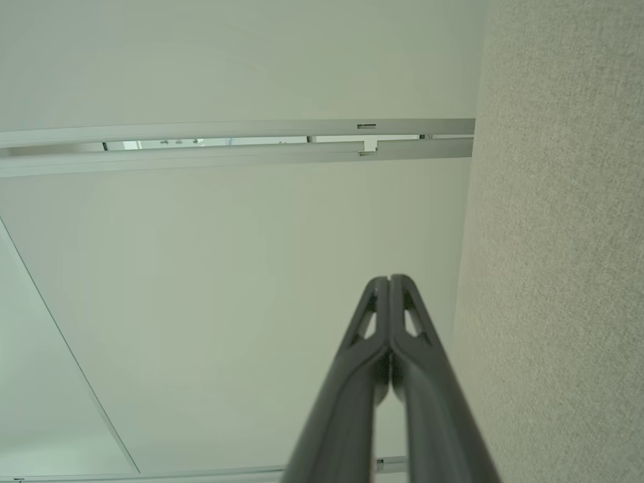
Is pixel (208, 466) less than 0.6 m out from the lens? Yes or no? No.
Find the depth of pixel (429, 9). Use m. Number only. 0.643
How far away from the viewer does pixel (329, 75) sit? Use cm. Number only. 71.2
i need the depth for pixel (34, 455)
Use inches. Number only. 48.8
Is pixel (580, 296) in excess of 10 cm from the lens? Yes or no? Yes.
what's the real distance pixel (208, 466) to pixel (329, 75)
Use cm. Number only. 121.7
